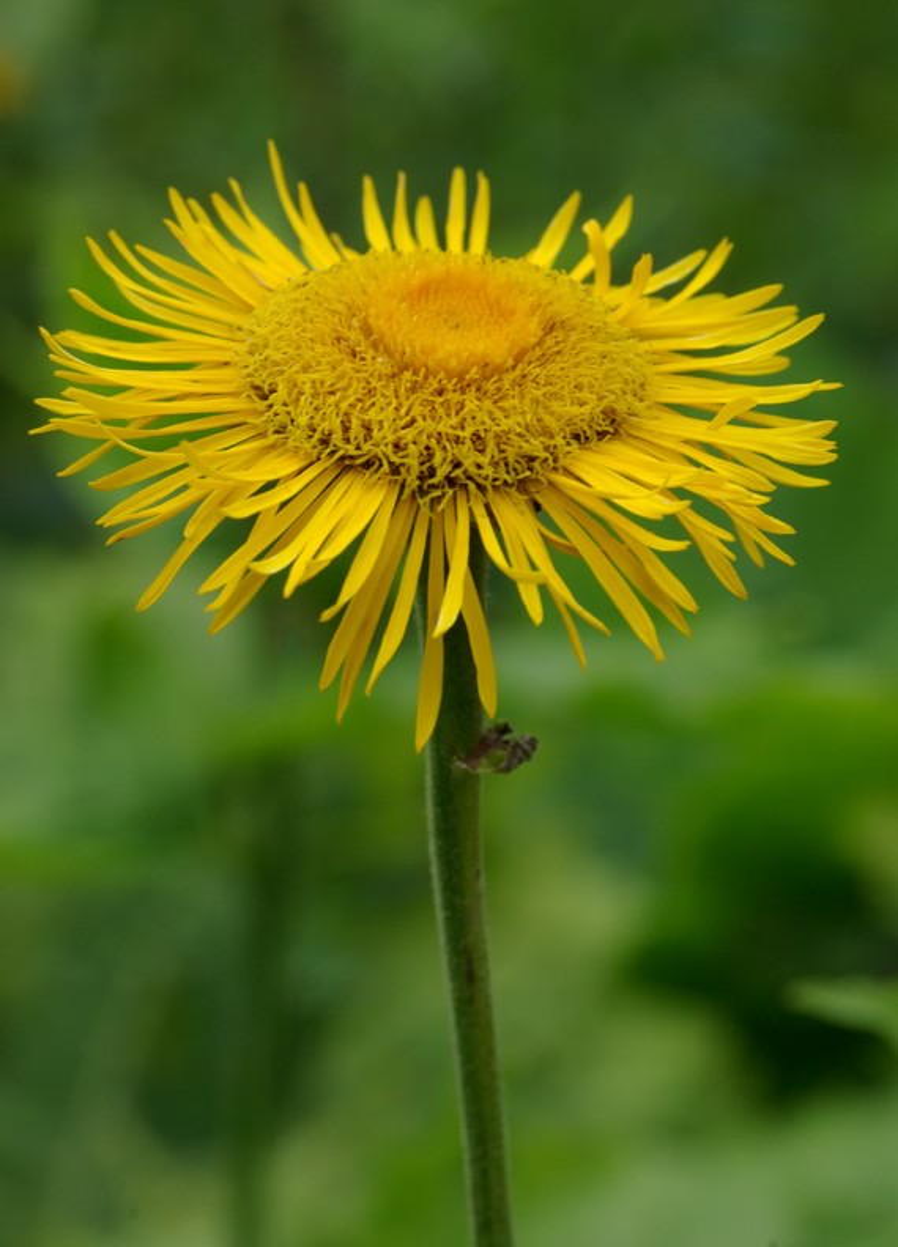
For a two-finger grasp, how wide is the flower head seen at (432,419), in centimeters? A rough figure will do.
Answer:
roughly 7 centimeters
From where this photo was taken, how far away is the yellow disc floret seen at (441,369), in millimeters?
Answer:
roughly 192 millimeters
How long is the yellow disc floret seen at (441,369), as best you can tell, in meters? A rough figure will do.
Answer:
roughly 0.04 meters
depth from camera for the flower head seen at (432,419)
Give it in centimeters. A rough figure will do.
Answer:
roughly 19 centimeters
